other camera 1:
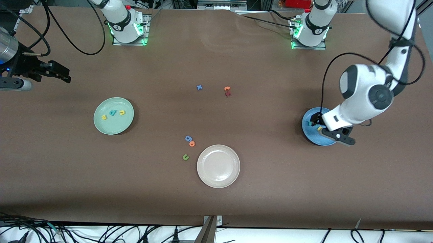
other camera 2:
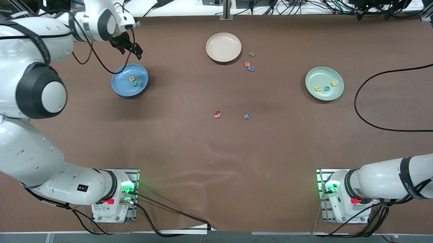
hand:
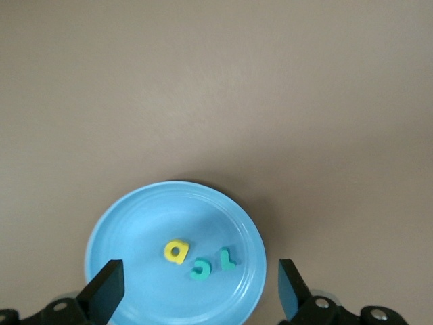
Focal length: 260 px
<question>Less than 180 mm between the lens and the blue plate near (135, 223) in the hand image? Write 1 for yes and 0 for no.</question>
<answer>0</answer>
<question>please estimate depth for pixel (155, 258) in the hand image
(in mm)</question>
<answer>303</answer>
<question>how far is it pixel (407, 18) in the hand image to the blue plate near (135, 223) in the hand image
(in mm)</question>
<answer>375</answer>
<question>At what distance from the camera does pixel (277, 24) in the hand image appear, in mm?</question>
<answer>281</answer>
